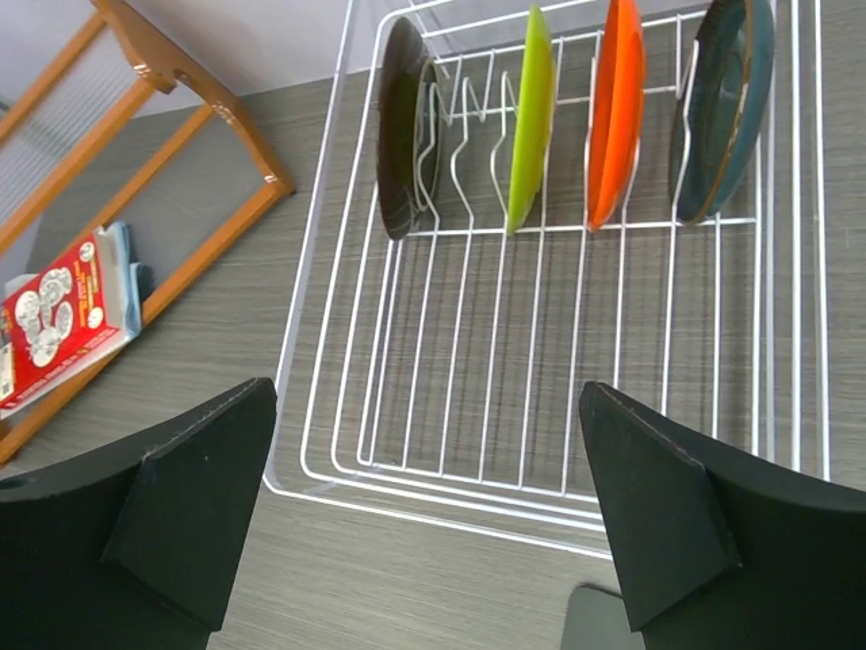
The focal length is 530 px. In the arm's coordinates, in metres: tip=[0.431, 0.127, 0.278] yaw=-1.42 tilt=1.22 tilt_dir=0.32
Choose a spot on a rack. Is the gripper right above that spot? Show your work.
Rack: pixel (458, 335)
Going straight down, the gripper lands at: (580, 454)
Error right in the picture ≈ -0.091 m
Error up in the picture ≈ 0.096 m
Picture right, in the arm's axes = (cos(yaw), sin(yaw)) = (cos(-1.42), sin(-1.42)) = (0.150, -0.989)
Picture up, in the arm's axes = (-sin(yaw), cos(yaw)) = (0.989, 0.150)
Move = error right × picture right + error up × picture up = -0.091 × (0.150, -0.989) + 0.096 × (0.989, 0.150) = (0.081, 0.104) m
Target = tip + move = (0.431, 0.127) + (0.081, 0.104) = (0.512, 0.231) m
Distance to move = √(0.081² + 0.104²) = 0.132 m
Lined up (within 0.02 m)? 0.132 ≥ 0.02, so no
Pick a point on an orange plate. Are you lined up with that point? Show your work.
Orange plate: pixel (617, 111)
Going straight down, the gripper lands at: (580, 454)
Error right in the picture ≈ 0.055 m
Error up in the picture ≈ 0.165 m
Picture right, in the arm's axes = (cos(yaw), sin(yaw)) = (cos(-1.42), sin(-1.42)) = (0.150, -0.989)
Picture up, in the arm's axes = (-sin(yaw), cos(yaw)) = (0.989, 0.150)
Move = error right × picture right + error up × picture up = 0.055 × (0.150, -0.989) + 0.165 × (0.989, 0.150) = (0.171, -0.030) m
Target = tip + move = (0.431, 0.127) + (0.171, -0.030) = (0.602, 0.097) m
Distance to move = √(0.171² + (-0.030)²) = 0.174 m
Lined up (within 0.02 m)? 0.174 ≥ 0.02, so no
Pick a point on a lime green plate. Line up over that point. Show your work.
Lime green plate: pixel (536, 77)
Going straight down, the gripper lands at: (580, 454)
Error right in the picture ≈ 0.014 m, ignoring height (the point only appears left of the landing spot because of the viewpoint)
Error up in the picture ≈ 0.200 m
Picture right, in the arm's axes = (cos(yaw), sin(yaw)) = (cos(-1.42), sin(-1.42)) = (0.150, -0.989)
Picture up, in the arm's axes = (-sin(yaw), cos(yaw)) = (0.989, 0.150)
Move = error right × picture right + error up × picture up = 0.014 × (0.150, -0.989) + 0.200 × (0.989, 0.150) = (0.200, 0.016) m
Target = tip + move = (0.431, 0.127) + (0.200, 0.016) = (0.631, 0.143) m
Distance to move = √(0.200² + 0.016²) = 0.201 m
Lined up already (within 0.02 m)? 0.201 ≥ 0.02, so no
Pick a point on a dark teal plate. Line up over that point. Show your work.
Dark teal plate: pixel (738, 33)
Going straight down, the gripper lands at: (580, 454)
Error right in the picture ≈ 0.121 m
Error up in the picture ≈ 0.213 m
Picture right, in the arm's axes = (cos(yaw), sin(yaw)) = (cos(-1.42), sin(-1.42)) = (0.150, -0.989)
Picture up, in the arm's axes = (-sin(yaw), cos(yaw)) = (0.989, 0.150)
Move = error right × picture right + error up × picture up = 0.121 × (0.150, -0.989) + 0.213 × (0.989, 0.150) = (0.229, -0.088) m
Target = tip + move = (0.431, 0.127) + (0.229, -0.088) = (0.660, 0.039) m
Distance to move = √(0.229² + (-0.088)²) = 0.245 m
Lined up already (within 0.02 m)? 0.245 ≥ 0.02, so no
